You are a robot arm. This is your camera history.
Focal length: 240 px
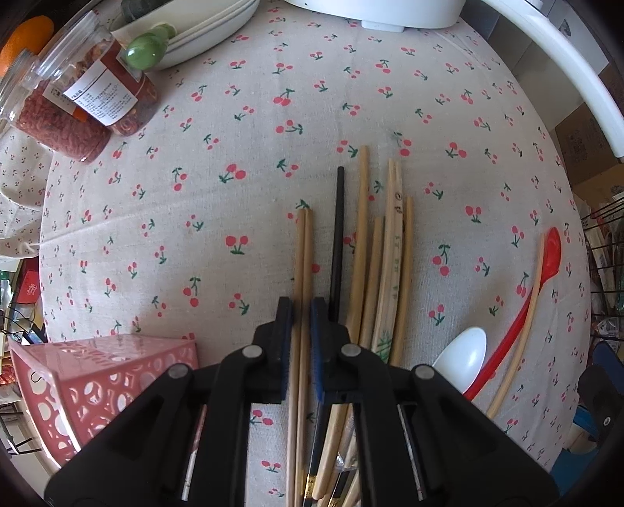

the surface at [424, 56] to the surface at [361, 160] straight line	139 mm.
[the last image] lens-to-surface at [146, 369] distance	79 mm.
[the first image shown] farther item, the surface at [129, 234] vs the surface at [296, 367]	The surface at [129, 234].
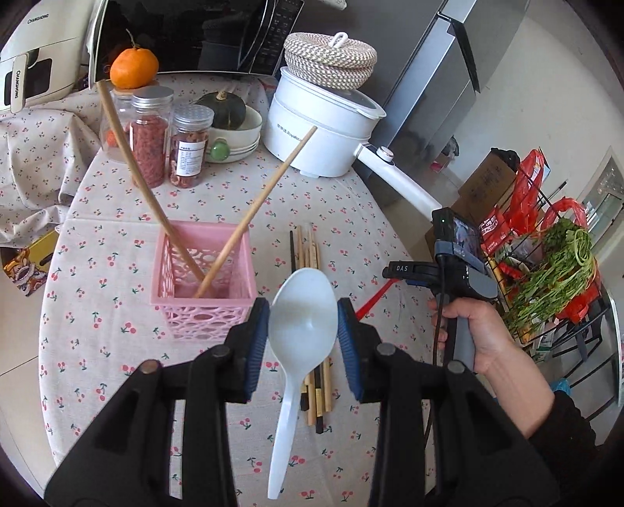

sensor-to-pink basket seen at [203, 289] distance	192 mm.
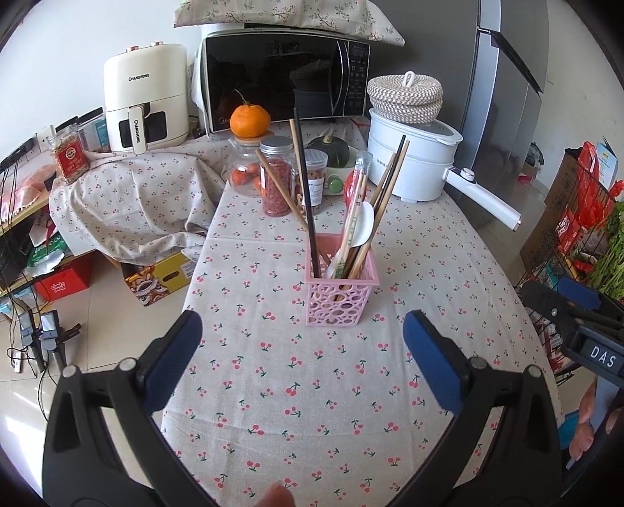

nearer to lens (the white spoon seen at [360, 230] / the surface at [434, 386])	The surface at [434, 386].
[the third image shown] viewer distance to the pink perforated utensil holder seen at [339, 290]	248 mm.
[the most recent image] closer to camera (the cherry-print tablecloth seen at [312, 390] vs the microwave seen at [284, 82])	The cherry-print tablecloth.
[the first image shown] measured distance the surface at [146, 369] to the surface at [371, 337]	111 mm.
